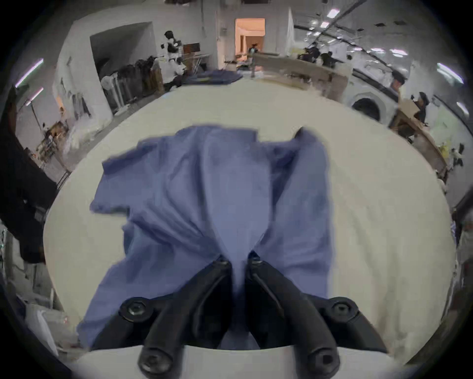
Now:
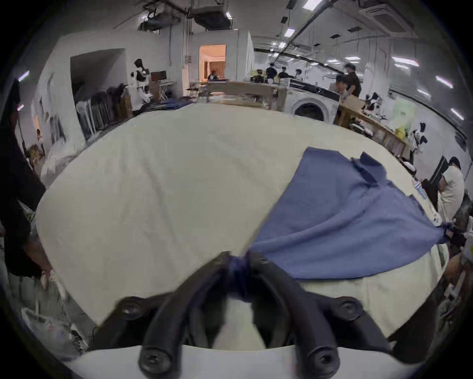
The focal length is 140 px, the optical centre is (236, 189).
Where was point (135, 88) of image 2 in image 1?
[166, 60]
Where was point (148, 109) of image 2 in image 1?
[187, 82]
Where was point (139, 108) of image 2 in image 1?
[170, 80]
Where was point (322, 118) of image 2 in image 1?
[378, 118]
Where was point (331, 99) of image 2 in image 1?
[390, 99]
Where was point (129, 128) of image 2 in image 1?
[163, 110]
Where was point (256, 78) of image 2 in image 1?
[303, 57]
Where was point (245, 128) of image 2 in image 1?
[332, 136]
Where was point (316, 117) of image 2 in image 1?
[369, 114]
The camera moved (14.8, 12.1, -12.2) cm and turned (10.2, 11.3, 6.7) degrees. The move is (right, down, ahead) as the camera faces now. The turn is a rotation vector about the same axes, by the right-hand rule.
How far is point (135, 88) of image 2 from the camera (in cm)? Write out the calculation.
Match in image 1: (166, 60)
Lens distortion: too large to triangulate
Estimated depth ≈ 212.6 cm
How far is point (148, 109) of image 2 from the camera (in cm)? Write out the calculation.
Match in image 1: (187, 82)
Lens distortion: too large to triangulate
Estimated depth ≈ 72.2 cm
